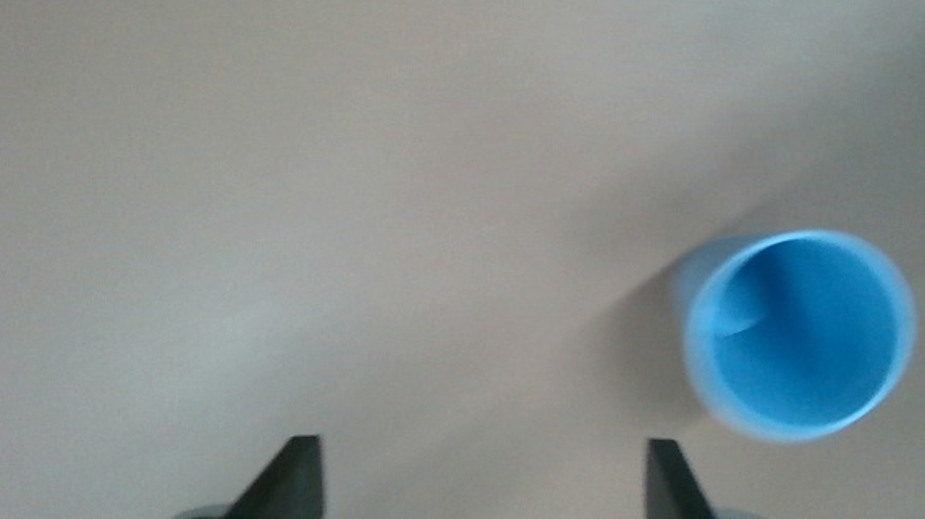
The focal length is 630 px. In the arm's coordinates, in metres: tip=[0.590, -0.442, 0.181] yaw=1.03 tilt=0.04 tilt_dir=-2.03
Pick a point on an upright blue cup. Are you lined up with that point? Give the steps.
Upright blue cup: pixel (798, 333)
Where the gripper would land: (518, 326)
Error right in the image ≈ 0.144 m
Error up in the image ≈ 0.001 m
Image right, in the arm's axes = (cos(yaw), sin(yaw)) = (cos(1.03), sin(1.03)) = (0.515, 0.857)
Image up, in the arm's axes = (-sin(yaw), cos(yaw)) = (-0.857, 0.515)
Move = error right × image right + error up × image up = 0.144 × (0.515, 0.857) + 0.001 × (-0.857, 0.515) = (0.073, 0.124) m
New position = tip + move = (0.590, -0.442) + (0.073, 0.124) = (0.663, -0.318) m
Length of the move = √(0.073² + 0.124²) = 0.144 m
Lined up (within 0.02 m)? 0.144 ≥ 0.02, so no
